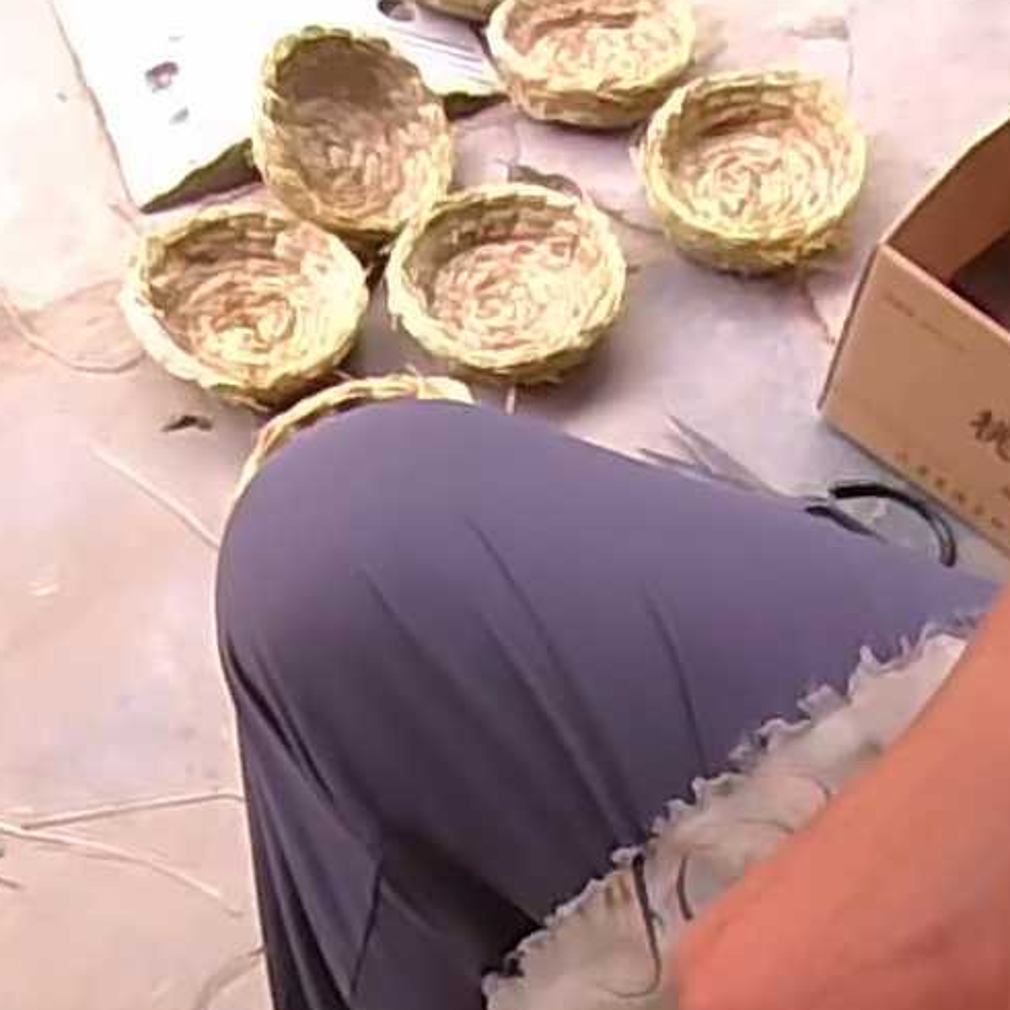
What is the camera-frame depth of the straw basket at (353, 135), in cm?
111.5
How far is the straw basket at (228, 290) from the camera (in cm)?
107.2
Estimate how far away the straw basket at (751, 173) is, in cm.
113.2
